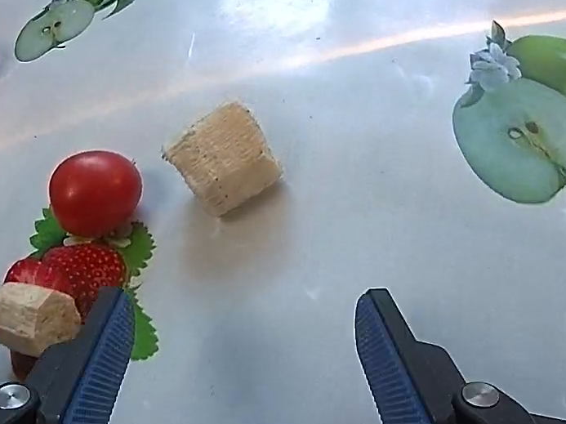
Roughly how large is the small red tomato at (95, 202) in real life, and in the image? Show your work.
True size ≈ 3.1 cm
Edges: (95, 150), (95, 237)
Size in the image = 237 - 150 = 87 px
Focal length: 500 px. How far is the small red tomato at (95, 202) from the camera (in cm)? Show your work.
Distance = focal length * true size / size in the image = 500 * 3.1 / 87 = 17.8 cm
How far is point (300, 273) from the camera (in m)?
0.16
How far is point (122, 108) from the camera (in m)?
0.23
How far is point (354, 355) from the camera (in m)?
0.14
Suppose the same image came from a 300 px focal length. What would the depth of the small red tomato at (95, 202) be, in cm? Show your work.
Distance = focal length * true size / size in the image = 300 * 3.1 / 87 = 10.7 cm
